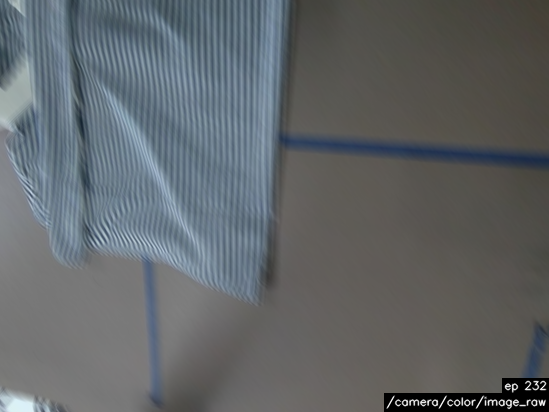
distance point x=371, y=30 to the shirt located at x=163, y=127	8 inches
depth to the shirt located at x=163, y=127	15 inches
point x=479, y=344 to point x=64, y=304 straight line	19 inches
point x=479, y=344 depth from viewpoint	15 inches
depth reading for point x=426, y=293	15 inches
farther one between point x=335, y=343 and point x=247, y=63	point x=335, y=343
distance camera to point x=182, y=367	19 inches
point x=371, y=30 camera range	13 inches
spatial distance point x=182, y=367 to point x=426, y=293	12 inches
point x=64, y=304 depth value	20 inches
